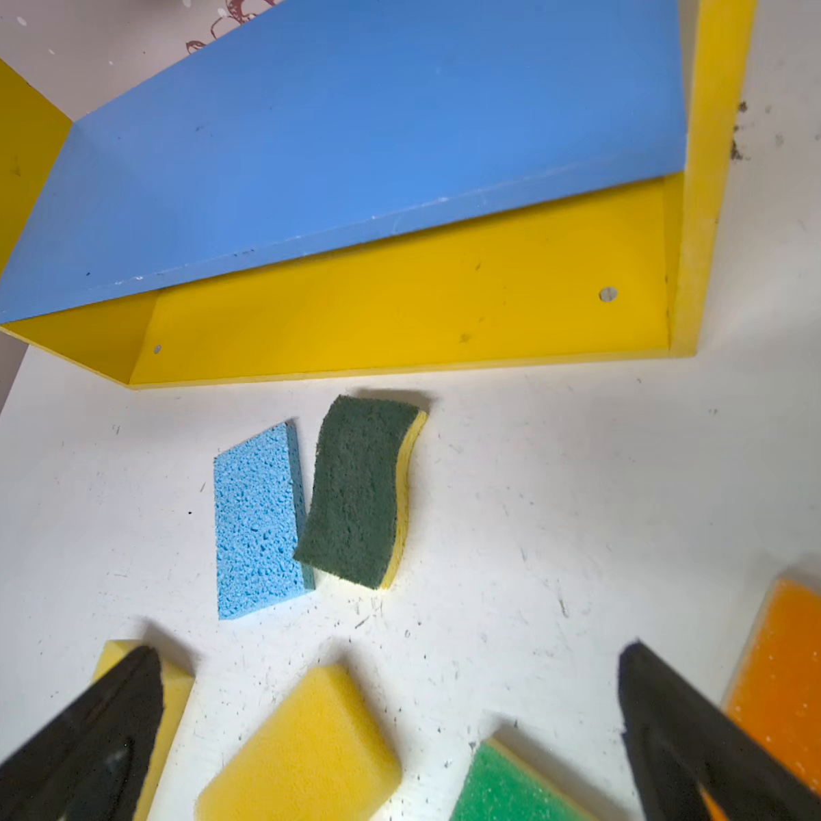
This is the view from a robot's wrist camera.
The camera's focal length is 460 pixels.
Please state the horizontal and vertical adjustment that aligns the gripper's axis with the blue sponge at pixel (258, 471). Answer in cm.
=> Left 10.3 centimeters, then down 11.2 centimeters
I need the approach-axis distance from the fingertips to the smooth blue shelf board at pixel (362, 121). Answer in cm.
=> 19.6 centimeters
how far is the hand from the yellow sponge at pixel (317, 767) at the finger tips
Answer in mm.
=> 201 millimeters
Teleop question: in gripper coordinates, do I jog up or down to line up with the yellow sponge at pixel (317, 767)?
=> Down
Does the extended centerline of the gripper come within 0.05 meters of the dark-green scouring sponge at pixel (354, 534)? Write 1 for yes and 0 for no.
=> 0
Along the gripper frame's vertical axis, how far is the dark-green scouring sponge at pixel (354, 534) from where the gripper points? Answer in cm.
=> Down 10.8 centimeters
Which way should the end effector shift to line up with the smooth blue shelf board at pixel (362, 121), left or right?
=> Left
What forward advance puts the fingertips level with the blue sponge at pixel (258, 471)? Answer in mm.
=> 232 millimeters
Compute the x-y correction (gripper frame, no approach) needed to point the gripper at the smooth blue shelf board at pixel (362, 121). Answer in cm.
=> Left 1.5 centimeters, then up 10.3 centimeters
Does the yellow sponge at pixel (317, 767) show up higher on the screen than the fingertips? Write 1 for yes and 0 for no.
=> 0
